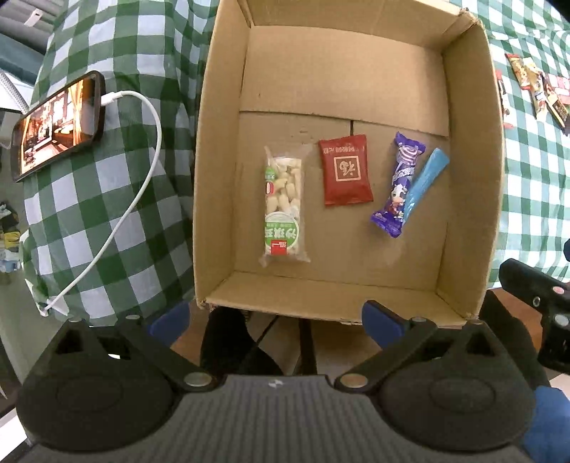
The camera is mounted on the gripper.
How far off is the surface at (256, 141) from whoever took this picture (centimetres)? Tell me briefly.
The surface at (256, 141) sits 30.3 centimetres from the camera.
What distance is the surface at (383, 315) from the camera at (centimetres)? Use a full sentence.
Relative to the camera, the surface at (383, 315) sits at a depth of 11.3 centimetres.
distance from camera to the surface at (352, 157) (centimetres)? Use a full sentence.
Looking through the camera, the surface at (352, 157) is about 28.6 centimetres away.
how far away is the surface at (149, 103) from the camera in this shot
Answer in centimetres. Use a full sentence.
From where the picture was taken, the surface at (149, 103) is about 18.7 centimetres away.
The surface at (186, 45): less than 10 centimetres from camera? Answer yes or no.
No.
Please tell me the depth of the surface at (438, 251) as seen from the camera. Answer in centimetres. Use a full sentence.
The picture puts the surface at (438, 251) at a depth of 29.6 centimetres.
